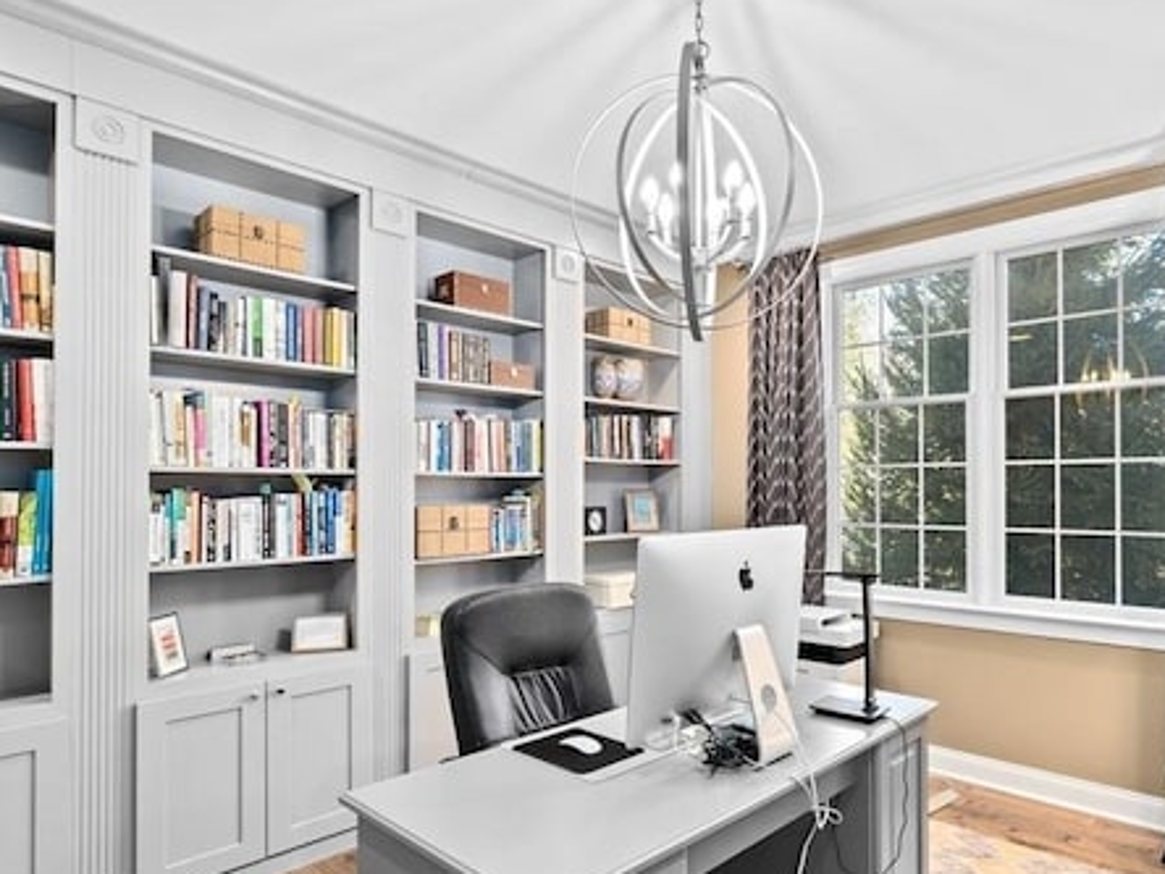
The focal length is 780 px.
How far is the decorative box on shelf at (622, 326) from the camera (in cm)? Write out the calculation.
Edge pixels: (585, 318), (652, 330)
Actual size ≈ 36.3 cm
Size in pixels = √((652 - 585)² + (330 - 318)²) = 68 px
Depth = focal length · actual size / size in pixels = 780 · 36.3 / 68 = 416.4 cm
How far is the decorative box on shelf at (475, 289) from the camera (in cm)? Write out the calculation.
Edge pixels: (430, 283), (512, 298)
Actual size ≈ 37.2 cm
Size in pixels = √((512 - 430)² + (298 - 283)²) = 83 px
Depth = focal length · actual size / size in pixels = 780 · 37.2 / 83 = 349.6 cm
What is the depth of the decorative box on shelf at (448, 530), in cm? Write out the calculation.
Edge pixels: (415, 530), (491, 530)
Actual size ≈ 32.7 cm
Size in pixels = 491 - 415 = 76 px
Depth = focal length · actual size / size in pixels = 780 · 32.7 / 76 = 335.6 cm
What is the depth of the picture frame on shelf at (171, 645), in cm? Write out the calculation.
Edge pixels: (160, 615), (172, 676)
Actual size ≈ 20.7 cm
Size in pixels = √((172 - 160)² + (676 - 615)²) = 62 px
Depth = focal length · actual size / size in pixels = 780 · 20.7 / 62 = 260.4 cm
